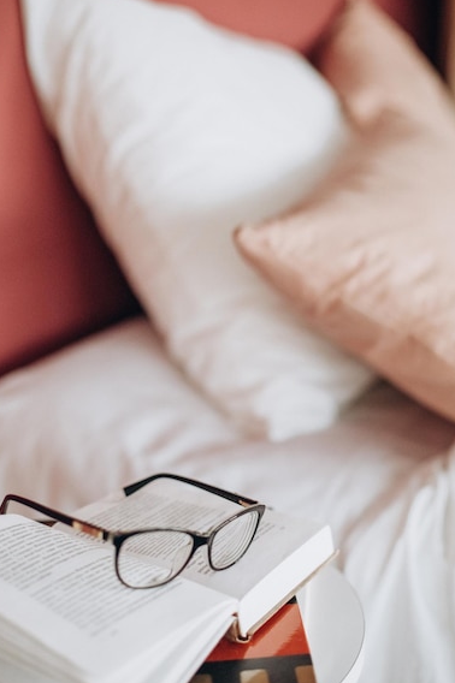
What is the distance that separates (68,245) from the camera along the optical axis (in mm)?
980

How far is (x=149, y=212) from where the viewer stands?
857 mm

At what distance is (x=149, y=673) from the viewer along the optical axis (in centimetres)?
38

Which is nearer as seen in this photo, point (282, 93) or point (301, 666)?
point (301, 666)

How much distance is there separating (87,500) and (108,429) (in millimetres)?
91

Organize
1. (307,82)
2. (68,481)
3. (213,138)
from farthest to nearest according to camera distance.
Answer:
(307,82) → (213,138) → (68,481)

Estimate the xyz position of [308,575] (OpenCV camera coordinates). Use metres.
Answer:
(0.06, 0.16, 0.49)

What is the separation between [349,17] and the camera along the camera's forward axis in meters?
1.27

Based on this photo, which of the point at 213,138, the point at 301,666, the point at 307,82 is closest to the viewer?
the point at 301,666

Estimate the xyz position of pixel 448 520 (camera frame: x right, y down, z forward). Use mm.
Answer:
(207, 168, 670)

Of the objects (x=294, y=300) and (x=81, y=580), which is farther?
(x=294, y=300)

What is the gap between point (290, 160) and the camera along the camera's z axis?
0.94 metres

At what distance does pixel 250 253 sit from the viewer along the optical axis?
0.75m

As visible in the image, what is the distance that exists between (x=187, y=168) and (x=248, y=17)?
1.53 ft

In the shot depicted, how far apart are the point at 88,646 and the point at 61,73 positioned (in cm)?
70

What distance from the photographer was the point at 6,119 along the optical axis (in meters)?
0.87

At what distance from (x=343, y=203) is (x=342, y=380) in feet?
0.71

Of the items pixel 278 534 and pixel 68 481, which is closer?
pixel 278 534

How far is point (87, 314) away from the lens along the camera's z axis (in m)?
1.04

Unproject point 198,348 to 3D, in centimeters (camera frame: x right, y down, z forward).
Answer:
(-4, 1, 86)

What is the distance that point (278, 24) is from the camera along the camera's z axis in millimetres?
1244

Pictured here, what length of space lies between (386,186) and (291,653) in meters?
0.55

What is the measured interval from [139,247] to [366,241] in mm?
279
